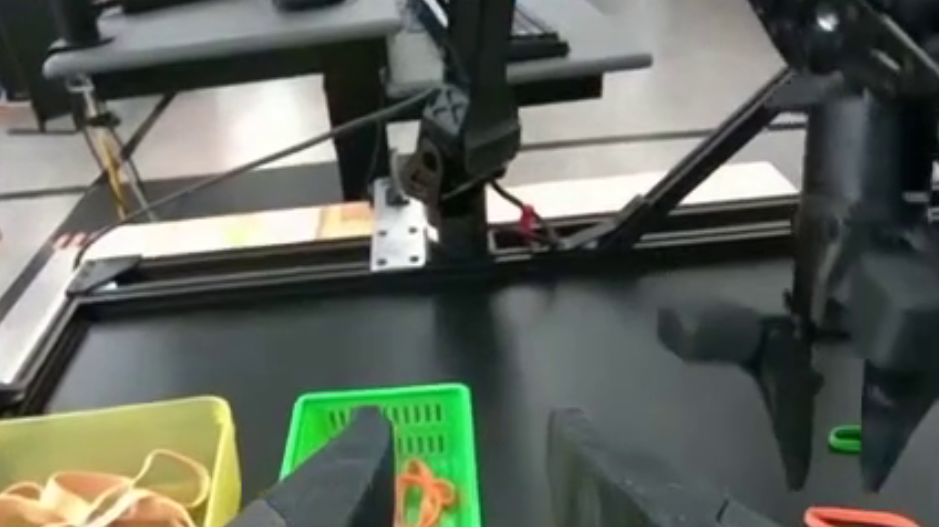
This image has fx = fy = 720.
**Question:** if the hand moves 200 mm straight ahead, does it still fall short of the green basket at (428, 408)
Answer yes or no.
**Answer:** Yes.

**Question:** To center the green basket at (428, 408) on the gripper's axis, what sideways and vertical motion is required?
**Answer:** Right by 2 mm; down by 166 mm.

